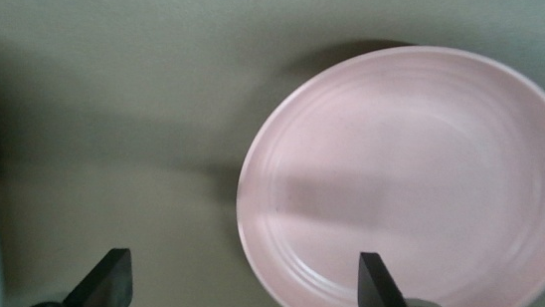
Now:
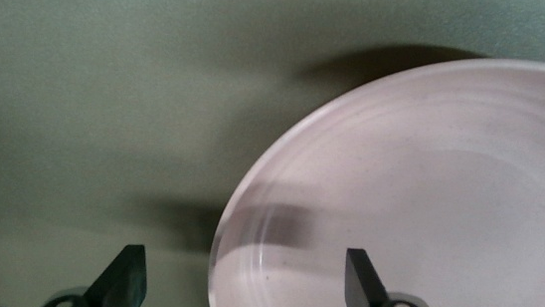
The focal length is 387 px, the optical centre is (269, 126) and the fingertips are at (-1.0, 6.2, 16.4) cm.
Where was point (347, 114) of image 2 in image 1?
[328, 86]
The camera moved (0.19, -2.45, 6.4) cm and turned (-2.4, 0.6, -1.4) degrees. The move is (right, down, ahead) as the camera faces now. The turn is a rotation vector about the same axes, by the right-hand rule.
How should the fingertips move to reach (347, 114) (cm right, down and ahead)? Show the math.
In image 1: (328, 86)
Lens distortion: small
Corrected for the turn = (328, 86) rotated by (2.4, -0.6, 1.4) degrees = (325, 71)
Parallax in y = 71 - 114 = -43 px
Pixels from centre = 71 - 126 = -55 px
Depth = (focal length * move down - pixels from centre * move ahead) / parallax = (387 * (-2.45) - (-55) * 6.4) / (-43) = (-948.15 - (-352)) / (-43) = -596.15 / (-43) = 13.9 cm
Right of the camera = (x - centre x) * depth / focal length = (347 - 269) * 13.9 / 387 = 2.8 cm
Down from the camera = (y - centre y) * depth / focal length = (114 - 126) * 13.9 / 387 = -0.4 cm
Offset = (right, down, depth) - fingertips = (2.8, -0.4, 13.9) - (-1.0, 6.2, 16.4) = (3.8, -6.6, -2.5) cm
Between the fingers? no
